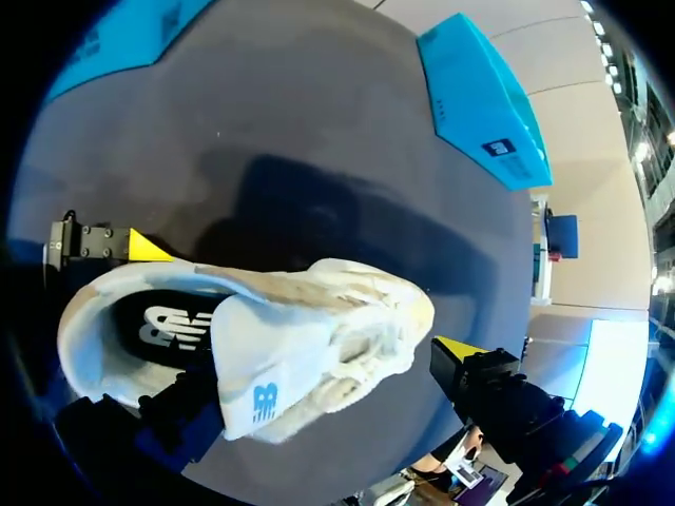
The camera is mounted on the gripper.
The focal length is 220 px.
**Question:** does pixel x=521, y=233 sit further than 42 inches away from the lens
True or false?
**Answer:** false

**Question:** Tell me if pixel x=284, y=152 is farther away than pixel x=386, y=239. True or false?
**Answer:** false

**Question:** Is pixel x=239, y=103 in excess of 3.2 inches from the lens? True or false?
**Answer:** true

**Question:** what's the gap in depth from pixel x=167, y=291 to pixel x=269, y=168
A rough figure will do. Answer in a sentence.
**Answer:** I'd say 3 inches.

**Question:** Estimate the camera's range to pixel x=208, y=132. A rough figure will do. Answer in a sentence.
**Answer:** The depth is 6 inches.

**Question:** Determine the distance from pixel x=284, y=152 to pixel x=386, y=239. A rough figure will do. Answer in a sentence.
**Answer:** I'd say 6 inches.

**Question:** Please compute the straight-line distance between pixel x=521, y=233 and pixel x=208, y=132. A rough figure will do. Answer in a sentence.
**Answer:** I get 30 inches.

